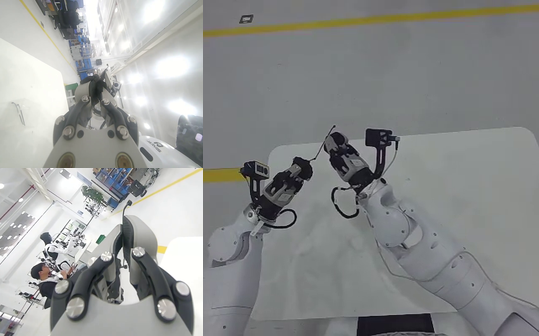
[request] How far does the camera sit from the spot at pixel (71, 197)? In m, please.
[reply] 6.58 m.
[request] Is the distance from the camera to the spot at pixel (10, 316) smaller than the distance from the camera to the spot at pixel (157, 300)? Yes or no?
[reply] No.
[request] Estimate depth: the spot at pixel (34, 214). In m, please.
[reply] 6.67 m.
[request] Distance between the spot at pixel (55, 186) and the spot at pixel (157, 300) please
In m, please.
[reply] 7.77 m.
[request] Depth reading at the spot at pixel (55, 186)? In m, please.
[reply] 6.43 m.
